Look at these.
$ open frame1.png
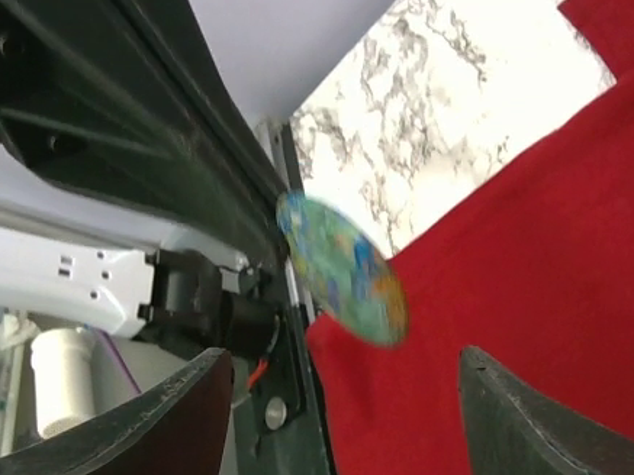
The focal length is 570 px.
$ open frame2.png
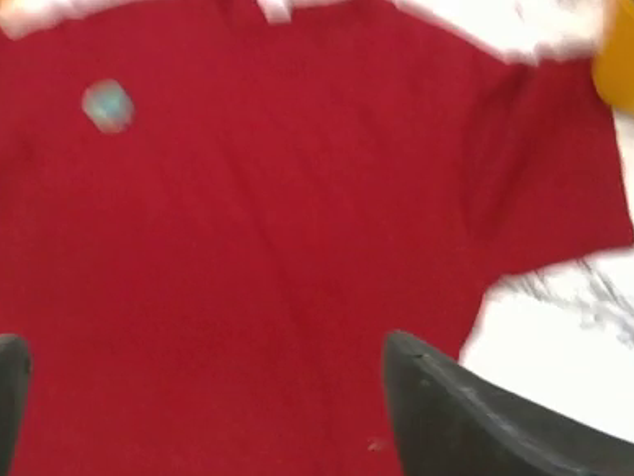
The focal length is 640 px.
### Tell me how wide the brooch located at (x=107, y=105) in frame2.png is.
Somewhere near 4.3cm.

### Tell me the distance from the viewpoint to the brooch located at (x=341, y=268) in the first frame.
It's roughly 12.7cm from the lens.

